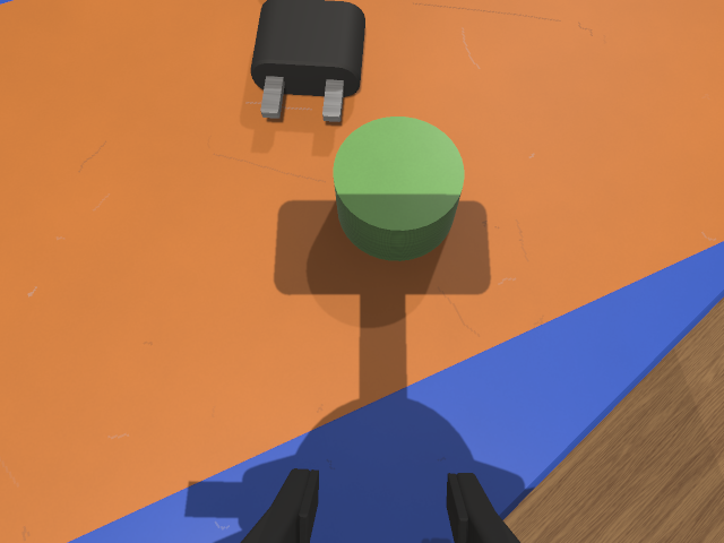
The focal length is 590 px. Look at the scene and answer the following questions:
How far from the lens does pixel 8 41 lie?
0.786 feet

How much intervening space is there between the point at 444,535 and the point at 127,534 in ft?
0.30

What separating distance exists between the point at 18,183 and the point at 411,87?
0.15m

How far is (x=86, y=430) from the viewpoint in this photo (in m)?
0.18

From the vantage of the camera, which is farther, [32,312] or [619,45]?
[619,45]

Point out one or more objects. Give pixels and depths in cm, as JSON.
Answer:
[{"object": "charger", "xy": [308, 53], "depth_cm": 21.2}, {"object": "cap", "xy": [397, 187], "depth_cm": 18.5}]

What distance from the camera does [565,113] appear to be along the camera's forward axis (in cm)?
22.3

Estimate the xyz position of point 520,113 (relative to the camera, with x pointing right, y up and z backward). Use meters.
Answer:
(0.061, 0.060, -0.223)

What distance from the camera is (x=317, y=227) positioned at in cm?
20.7

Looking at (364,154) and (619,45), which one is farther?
(619,45)

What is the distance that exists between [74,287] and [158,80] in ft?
0.28

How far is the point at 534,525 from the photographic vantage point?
896 millimetres

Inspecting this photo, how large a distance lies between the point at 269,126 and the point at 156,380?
3.92 inches

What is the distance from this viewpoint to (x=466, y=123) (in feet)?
0.73

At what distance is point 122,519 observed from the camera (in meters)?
0.17

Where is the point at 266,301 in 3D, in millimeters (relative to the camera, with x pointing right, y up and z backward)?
(-31, -10, -198)

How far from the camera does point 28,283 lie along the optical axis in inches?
7.94
